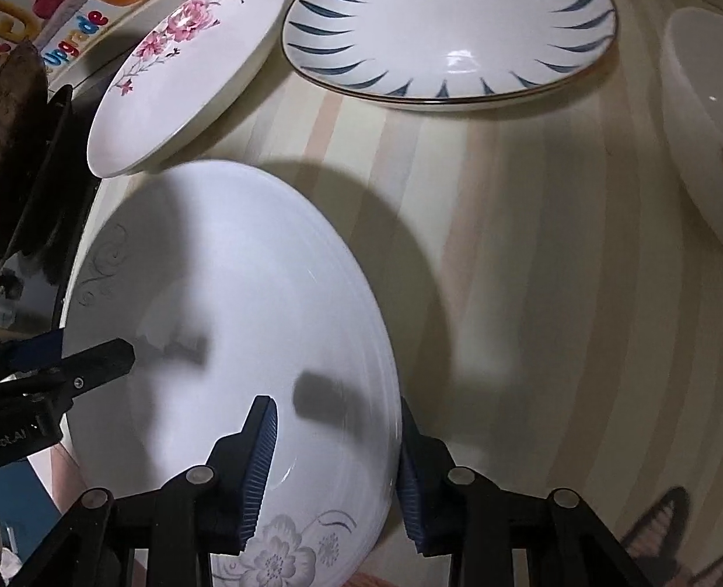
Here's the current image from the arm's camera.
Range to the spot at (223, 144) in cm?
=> 20
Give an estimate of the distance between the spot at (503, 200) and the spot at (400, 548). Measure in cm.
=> 14
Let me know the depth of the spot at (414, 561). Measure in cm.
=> 11
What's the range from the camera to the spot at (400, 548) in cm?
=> 12
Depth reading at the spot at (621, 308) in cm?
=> 11
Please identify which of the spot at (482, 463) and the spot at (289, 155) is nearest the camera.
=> spot at (482, 463)
